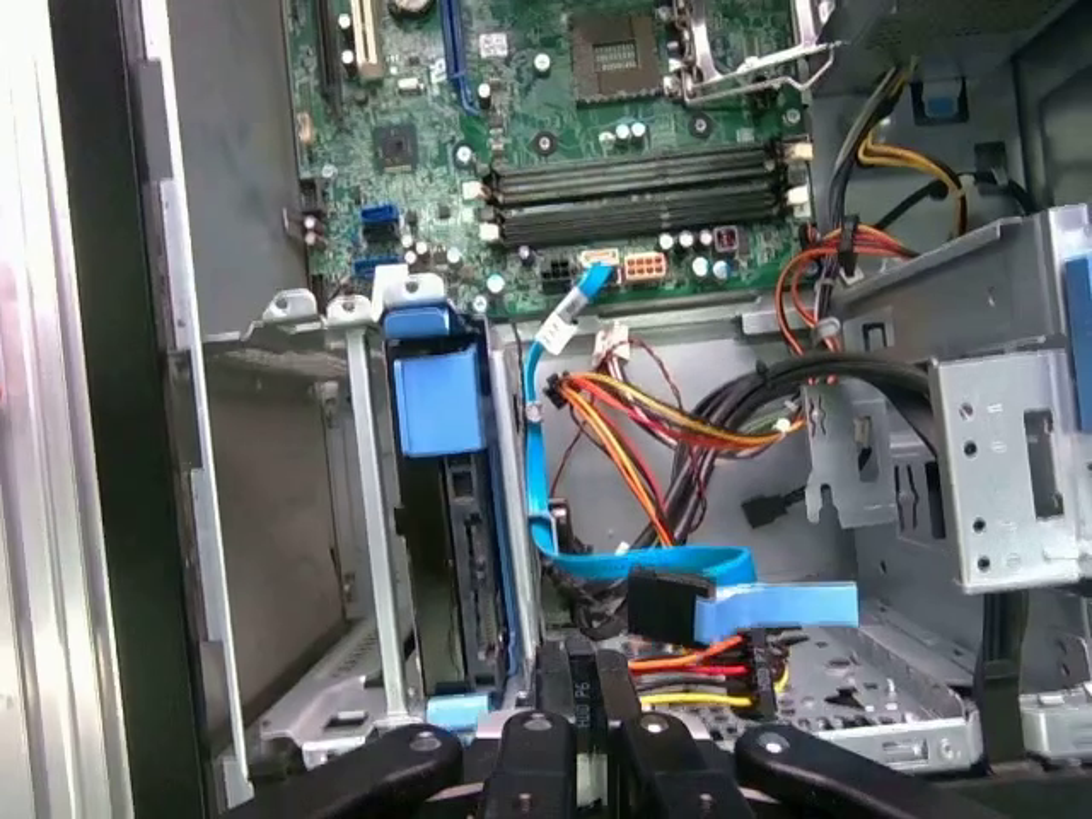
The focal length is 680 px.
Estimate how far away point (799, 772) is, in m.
0.097
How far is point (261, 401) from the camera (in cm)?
26.4
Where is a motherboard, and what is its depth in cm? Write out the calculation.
Pixel: (499, 145)
Edge pixels: (299, 158), (792, 158)
Apparent size = 792 − 299 = 493 px
Physical size ≈ 23.3 cm
Distance from the camera = focal length × physical size ÷ apparent size = 680 × 23.3 ÷ 493 = 32.1 cm
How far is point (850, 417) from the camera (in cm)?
27.8
